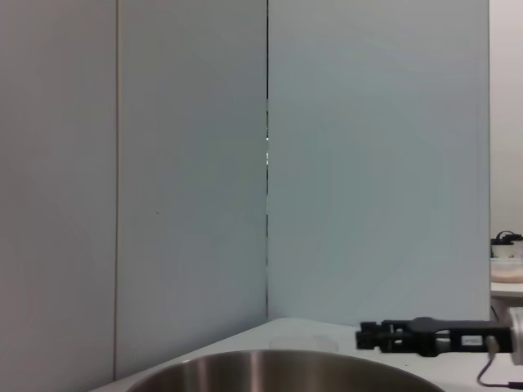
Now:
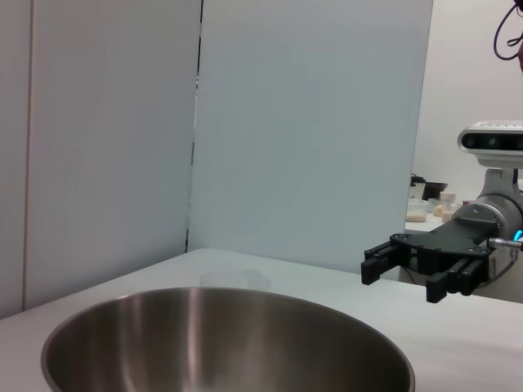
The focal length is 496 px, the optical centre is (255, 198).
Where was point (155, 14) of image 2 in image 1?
[222, 105]
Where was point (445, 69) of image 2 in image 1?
out of view
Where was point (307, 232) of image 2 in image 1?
[384, 296]
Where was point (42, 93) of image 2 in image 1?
[126, 184]
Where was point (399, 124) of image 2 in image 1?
[466, 181]
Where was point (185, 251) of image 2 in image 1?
[266, 320]
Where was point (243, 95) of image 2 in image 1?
[308, 167]
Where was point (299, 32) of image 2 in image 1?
[356, 104]
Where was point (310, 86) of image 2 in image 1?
[372, 153]
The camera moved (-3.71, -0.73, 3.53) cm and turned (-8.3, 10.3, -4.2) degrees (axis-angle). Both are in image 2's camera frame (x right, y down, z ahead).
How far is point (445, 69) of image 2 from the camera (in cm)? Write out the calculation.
Same point in image 1: out of view, so can't triangulate
Depth ≈ 243.0 cm
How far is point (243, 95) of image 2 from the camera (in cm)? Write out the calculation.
Same point in image 1: (308, 167)
Lens distortion: small
With the camera's turn undone = (308, 167) rotated by (8.3, -10.3, 4.2) degrees = (223, 95)
Disparity in x = 223 − 243 = -20 px
Pixels from centre = 223 − 255 = -32 px
Depth = (focal length × move right − pixels from centre × move ahead) / disparity = (496 × (-3.71) − (-32) × 3.53) / (-20) = (-1840.16 − (-112.96)) / (-20) = -1727.2 / (-20) = 86.4 cm
